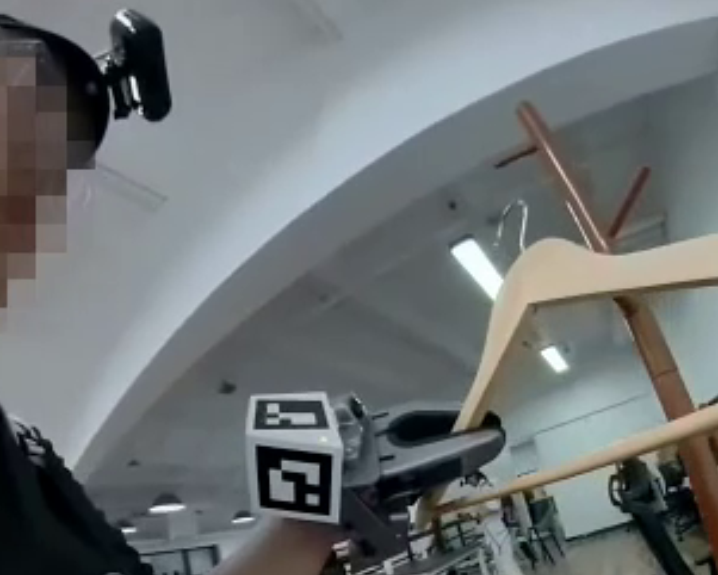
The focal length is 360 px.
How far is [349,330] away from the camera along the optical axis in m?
3.926

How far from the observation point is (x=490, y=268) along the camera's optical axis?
269.6 cm

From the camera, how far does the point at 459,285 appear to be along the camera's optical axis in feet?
11.574

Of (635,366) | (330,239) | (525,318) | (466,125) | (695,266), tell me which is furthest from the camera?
(635,366)

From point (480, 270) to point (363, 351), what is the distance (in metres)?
2.019

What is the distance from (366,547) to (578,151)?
2.651m

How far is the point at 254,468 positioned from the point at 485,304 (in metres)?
3.863

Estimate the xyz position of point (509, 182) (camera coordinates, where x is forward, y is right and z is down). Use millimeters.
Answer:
(2578, 1042, -822)

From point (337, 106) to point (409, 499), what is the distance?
4.821ft

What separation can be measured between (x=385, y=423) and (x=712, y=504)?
32.8 cm

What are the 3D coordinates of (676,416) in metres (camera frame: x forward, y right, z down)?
(0.243, 0.303, 0.111)

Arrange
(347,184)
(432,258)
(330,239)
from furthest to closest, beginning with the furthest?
(432,258) → (330,239) → (347,184)

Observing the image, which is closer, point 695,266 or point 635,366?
point 695,266

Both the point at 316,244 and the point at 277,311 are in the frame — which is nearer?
the point at 316,244

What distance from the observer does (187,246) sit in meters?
1.887

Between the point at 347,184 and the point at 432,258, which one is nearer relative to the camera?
the point at 347,184

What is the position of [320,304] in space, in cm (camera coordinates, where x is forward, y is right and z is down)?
(339.5, -33.8, 14.4)

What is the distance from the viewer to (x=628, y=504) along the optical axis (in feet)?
2.420

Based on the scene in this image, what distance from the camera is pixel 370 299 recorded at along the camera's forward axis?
356.1 centimetres

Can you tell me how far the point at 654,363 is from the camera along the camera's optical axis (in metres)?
0.285

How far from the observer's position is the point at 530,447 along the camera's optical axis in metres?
4.467

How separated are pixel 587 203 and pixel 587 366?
5065mm

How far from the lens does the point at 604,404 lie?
4015mm
